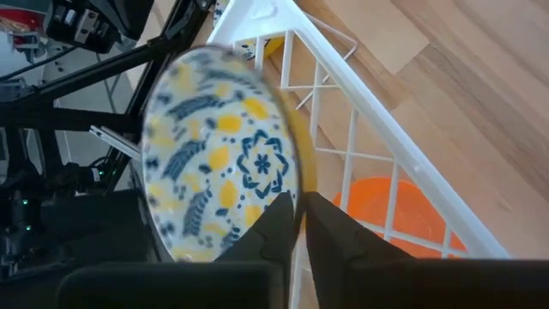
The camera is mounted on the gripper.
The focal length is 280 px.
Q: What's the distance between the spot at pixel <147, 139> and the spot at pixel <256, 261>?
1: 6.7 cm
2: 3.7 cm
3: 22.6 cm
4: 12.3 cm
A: 4
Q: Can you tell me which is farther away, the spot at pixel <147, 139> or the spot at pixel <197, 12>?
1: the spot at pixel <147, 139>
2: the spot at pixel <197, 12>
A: 2
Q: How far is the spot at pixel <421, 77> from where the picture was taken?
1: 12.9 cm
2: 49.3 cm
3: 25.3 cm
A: 3
